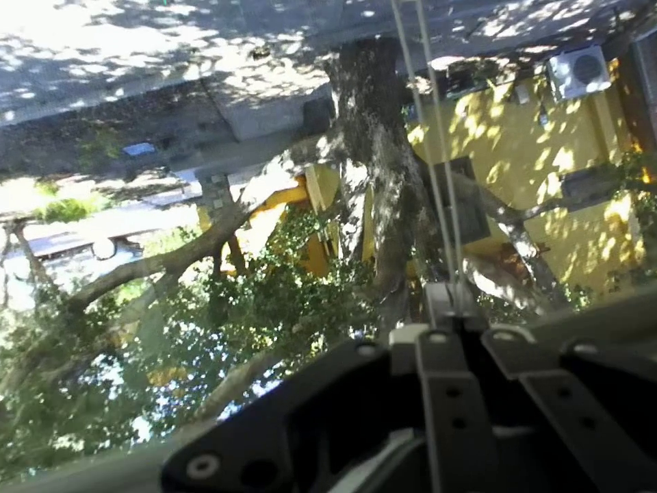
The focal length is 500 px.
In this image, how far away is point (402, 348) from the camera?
131 mm

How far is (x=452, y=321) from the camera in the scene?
0.137m

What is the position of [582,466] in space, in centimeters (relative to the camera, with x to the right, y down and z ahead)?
(4.0, 3.5, 7.6)

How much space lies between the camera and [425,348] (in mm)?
123

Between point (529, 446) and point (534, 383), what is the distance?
0.044 feet

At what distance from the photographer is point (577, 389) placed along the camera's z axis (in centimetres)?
9.6

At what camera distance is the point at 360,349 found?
4.73 inches

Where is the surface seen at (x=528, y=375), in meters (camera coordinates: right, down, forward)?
(0.042, 0.027, 0.103)

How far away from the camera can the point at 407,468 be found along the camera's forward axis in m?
0.086

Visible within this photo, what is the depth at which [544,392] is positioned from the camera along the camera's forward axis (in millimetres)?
95

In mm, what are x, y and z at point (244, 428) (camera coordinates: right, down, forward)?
(-16, 34, 95)

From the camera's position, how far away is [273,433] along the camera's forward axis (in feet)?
0.308

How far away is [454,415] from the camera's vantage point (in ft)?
0.295
